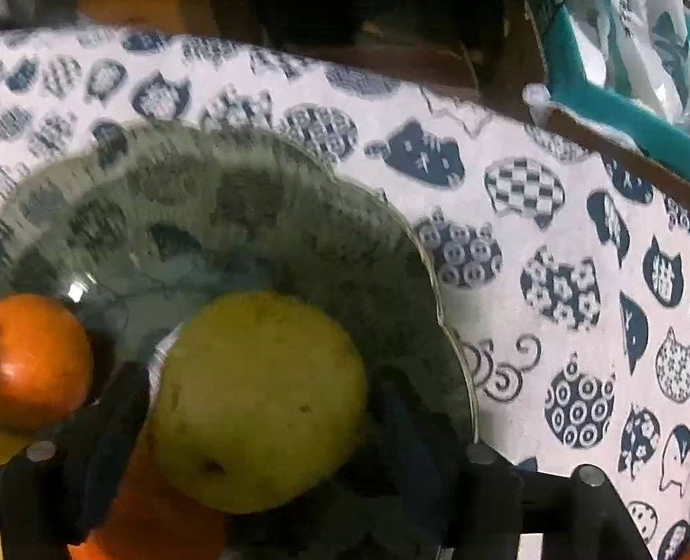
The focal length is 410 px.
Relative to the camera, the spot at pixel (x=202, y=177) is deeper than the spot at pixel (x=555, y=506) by 0.123 metres.
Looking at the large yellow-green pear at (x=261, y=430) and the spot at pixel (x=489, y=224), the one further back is the spot at pixel (x=489, y=224).
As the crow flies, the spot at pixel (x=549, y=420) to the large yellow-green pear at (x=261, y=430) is 0.111 metres.
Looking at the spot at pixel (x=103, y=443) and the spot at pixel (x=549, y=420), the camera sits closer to the spot at pixel (x=103, y=443).
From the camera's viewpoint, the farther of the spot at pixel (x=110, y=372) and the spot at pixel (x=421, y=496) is the spot at pixel (x=110, y=372).
